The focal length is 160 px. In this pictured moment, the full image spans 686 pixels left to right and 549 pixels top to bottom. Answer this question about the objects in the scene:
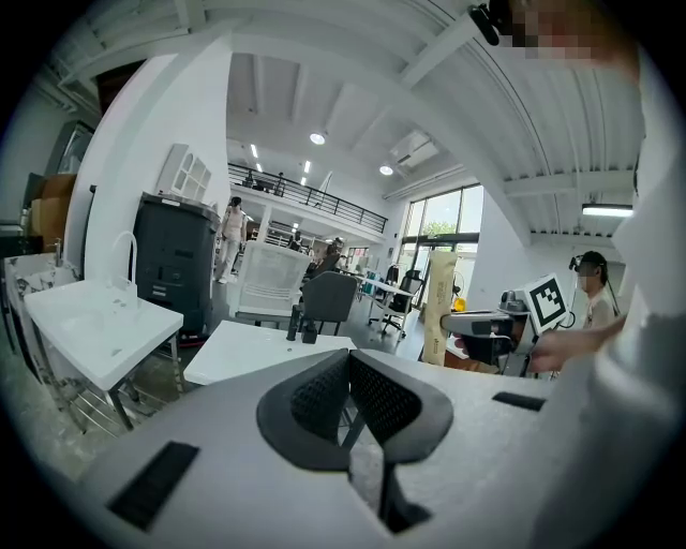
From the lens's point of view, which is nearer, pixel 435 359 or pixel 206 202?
pixel 435 359

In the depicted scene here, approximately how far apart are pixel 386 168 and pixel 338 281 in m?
5.647

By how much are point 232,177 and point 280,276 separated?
6.169 metres

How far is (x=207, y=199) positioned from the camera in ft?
7.507

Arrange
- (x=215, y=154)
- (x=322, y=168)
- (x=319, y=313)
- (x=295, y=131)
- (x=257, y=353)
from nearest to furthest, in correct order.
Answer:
(x=257, y=353) < (x=319, y=313) < (x=215, y=154) < (x=295, y=131) < (x=322, y=168)

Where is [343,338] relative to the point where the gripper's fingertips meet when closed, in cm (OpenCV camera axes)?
(-1.6, 33.1, 78.6)

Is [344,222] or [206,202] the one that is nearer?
[206,202]

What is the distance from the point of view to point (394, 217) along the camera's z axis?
658.5cm

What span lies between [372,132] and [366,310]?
5316mm

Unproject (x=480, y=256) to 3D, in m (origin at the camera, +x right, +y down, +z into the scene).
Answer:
(3.211, -0.362, 3.161)

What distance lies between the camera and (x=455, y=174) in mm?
3886

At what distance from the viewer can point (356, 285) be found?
1227mm

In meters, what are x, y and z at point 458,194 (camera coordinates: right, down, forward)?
(3.595, -2.464, 4.232)

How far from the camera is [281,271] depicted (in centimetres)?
104.4

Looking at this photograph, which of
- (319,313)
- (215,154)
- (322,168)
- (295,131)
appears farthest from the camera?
(322,168)

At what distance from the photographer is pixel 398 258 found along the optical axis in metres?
6.307

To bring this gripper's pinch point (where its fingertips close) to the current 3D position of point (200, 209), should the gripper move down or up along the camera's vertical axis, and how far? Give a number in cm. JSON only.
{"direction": "up", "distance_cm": 44.9}

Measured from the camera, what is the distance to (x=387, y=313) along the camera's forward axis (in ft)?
6.887

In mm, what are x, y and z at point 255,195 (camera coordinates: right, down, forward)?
(-3072, -2635, 4855)

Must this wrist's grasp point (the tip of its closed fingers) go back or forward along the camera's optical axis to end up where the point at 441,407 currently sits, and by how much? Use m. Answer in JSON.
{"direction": "back", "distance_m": 0.065}

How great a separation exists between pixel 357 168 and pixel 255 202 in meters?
4.025

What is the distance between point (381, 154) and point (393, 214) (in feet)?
8.330

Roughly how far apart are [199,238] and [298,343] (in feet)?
3.057

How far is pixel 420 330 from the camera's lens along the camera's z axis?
286.2 centimetres

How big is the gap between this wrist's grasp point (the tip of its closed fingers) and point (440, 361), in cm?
22.5

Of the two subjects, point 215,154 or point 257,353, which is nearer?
point 257,353

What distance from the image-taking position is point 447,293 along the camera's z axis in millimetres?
229
